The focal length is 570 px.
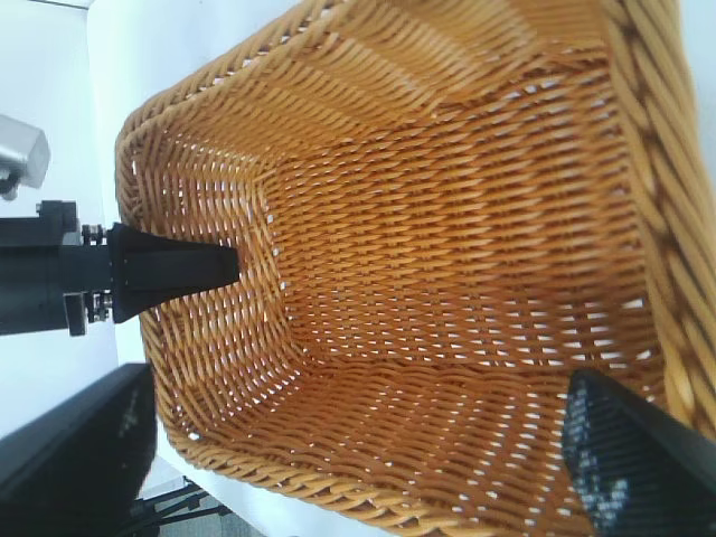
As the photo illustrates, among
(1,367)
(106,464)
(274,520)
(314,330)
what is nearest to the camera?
(106,464)

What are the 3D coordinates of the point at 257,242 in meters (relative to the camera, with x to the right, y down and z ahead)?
(-0.064, -0.008, 0.354)

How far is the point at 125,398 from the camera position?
0.345 ft

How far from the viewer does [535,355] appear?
0.257m

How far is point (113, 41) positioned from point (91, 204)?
22.9 cm

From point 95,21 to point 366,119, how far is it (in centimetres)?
56.7

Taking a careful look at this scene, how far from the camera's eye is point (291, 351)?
0.356m

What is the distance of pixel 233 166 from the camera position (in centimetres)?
33.8

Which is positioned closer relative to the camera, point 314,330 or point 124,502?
point 124,502

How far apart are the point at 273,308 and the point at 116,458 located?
0.254 meters

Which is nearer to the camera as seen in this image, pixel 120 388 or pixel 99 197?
pixel 120 388

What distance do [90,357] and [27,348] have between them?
0.266ft

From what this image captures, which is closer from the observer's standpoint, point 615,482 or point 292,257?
point 615,482

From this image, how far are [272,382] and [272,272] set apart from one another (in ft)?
0.220

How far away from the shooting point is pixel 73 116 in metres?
0.756

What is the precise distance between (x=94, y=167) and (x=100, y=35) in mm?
177

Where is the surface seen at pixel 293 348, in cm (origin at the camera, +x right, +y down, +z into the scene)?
(-4.3, 5.8, 35.9)

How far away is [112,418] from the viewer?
0.331 ft

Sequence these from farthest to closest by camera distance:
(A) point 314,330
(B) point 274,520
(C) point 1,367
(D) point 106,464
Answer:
(C) point 1,367, (B) point 274,520, (A) point 314,330, (D) point 106,464

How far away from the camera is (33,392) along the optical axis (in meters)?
0.764

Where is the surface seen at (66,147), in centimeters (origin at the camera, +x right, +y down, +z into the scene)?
(-38.6, -14.2, 75.7)

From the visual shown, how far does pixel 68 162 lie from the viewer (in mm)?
760

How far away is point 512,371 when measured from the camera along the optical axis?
26.6 centimetres
